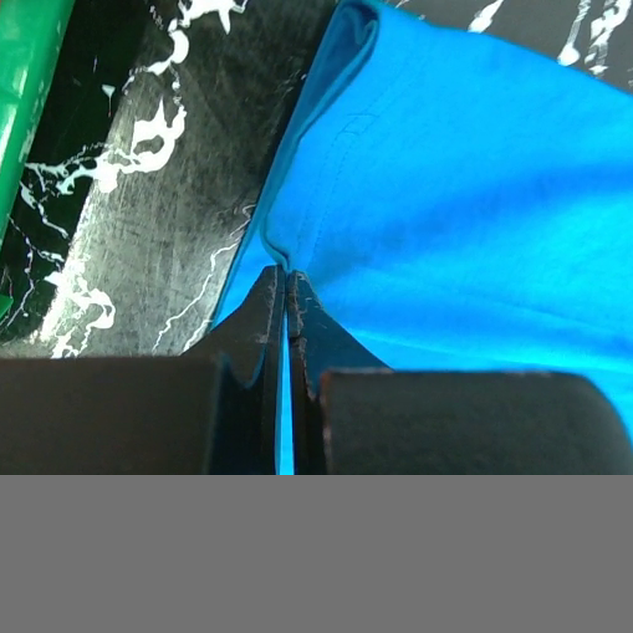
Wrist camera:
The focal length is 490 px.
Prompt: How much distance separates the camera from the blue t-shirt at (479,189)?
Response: Roughly 171 mm.

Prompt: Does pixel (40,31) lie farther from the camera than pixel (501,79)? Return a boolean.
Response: False

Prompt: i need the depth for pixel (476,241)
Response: That's 175 mm.

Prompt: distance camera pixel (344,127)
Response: Close to 159 mm.

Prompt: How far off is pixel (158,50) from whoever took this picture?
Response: Somewhere near 160 mm.

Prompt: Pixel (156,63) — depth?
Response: Estimated at 162 mm.

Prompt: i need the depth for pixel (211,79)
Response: Somewhere near 167 mm.

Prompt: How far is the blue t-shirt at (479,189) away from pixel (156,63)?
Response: Best guess: 120 mm.

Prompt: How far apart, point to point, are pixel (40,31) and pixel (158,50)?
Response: Around 65 mm.

